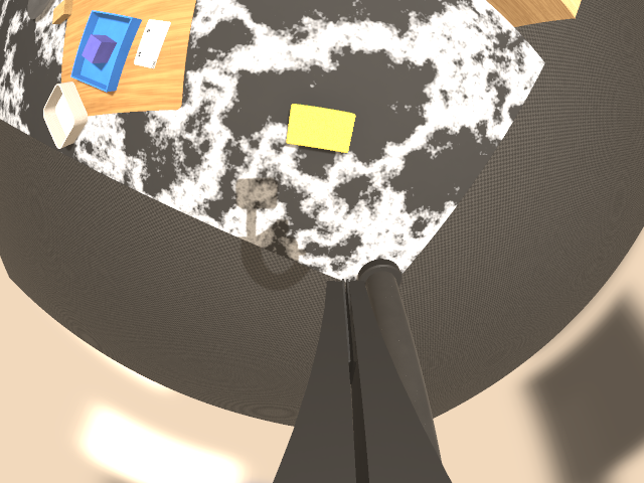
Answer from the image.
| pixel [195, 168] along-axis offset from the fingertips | 31.0 centimeters |
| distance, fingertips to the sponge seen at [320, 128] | 28.2 centimeters |
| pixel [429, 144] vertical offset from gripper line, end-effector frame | Up: 2.6 centimeters |
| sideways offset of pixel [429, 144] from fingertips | Right: 15.8 centimeters |
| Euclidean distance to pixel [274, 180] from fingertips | 32.7 centimeters |
